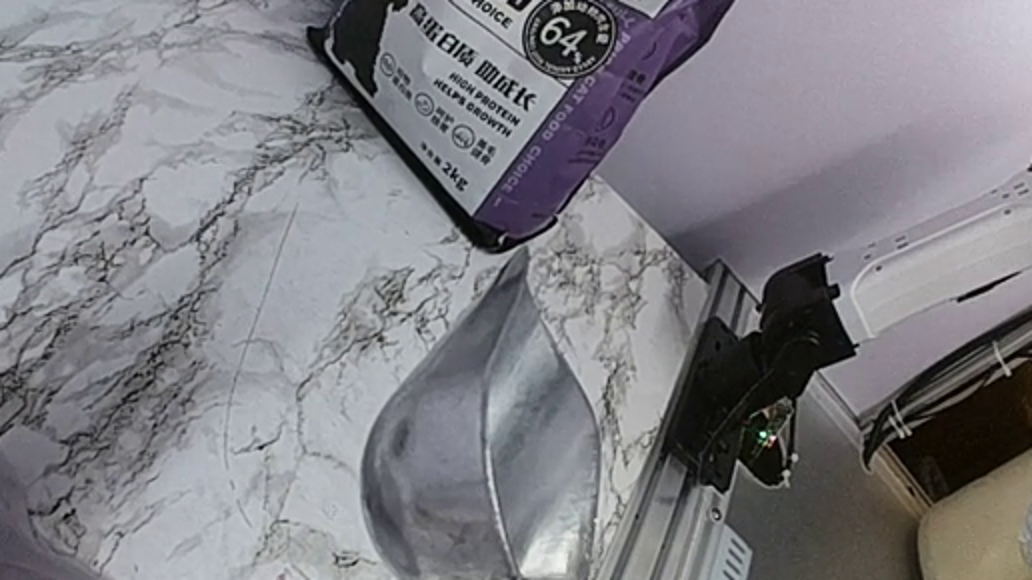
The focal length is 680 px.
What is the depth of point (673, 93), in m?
0.678
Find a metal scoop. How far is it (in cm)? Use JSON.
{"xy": [483, 455], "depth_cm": 10.9}
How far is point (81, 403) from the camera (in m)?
0.265
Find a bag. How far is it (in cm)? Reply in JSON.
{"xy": [517, 19], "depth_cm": 41.3}
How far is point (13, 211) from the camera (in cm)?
28.6
